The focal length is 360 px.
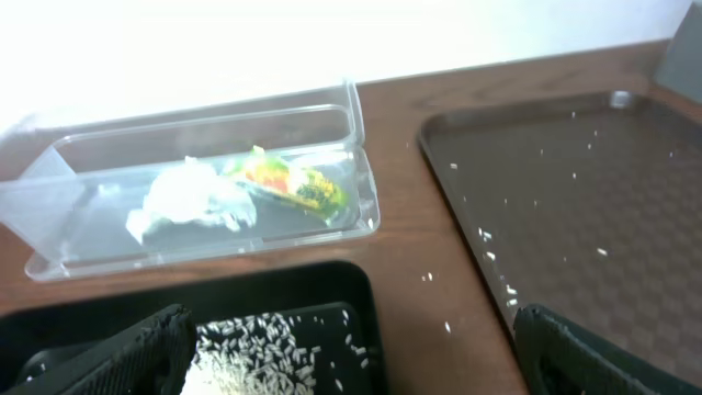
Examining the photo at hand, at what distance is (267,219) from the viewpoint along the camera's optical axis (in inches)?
12.22

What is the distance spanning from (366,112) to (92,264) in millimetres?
366

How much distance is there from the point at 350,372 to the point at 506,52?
56.4 cm

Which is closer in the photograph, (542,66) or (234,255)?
(234,255)

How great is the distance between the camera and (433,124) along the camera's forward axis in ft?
1.481

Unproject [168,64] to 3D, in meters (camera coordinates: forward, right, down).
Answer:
(0.518, -0.271, -0.196)

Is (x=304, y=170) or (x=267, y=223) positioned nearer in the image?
(x=304, y=170)

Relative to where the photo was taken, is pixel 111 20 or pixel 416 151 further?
pixel 111 20

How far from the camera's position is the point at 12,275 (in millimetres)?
330

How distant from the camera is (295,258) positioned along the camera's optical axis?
31.4 cm

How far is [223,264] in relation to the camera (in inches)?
12.44

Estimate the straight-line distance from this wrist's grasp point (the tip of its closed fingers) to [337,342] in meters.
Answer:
0.168

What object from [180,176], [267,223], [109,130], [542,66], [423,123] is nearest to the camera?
[180,176]

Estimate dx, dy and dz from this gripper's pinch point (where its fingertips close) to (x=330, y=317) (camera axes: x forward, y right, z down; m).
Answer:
(0.169, -0.016, 0.055)

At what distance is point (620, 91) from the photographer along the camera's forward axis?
455 millimetres

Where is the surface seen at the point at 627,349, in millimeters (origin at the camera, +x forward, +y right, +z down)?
(226, 176, 97)

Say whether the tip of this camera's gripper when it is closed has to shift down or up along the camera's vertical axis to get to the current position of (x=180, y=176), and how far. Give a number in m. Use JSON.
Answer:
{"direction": "up", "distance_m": 0.050}

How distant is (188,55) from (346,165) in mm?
380

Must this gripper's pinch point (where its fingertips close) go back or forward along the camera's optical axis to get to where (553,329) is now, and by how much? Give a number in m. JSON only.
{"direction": "back", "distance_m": 0.018}

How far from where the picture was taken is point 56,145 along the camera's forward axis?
0.352 m

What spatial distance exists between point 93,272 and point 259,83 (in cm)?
35.3

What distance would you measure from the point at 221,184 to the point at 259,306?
0.097m

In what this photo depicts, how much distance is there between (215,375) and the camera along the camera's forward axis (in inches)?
9.39

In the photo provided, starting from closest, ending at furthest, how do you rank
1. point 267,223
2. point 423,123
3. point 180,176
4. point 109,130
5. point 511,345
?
point 511,345 < point 180,176 < point 267,223 < point 109,130 < point 423,123

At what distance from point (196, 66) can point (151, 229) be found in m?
0.319

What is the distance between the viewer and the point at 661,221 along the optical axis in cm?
30.3

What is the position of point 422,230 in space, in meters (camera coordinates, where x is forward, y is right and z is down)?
(0.327, 0.063, 0.030)
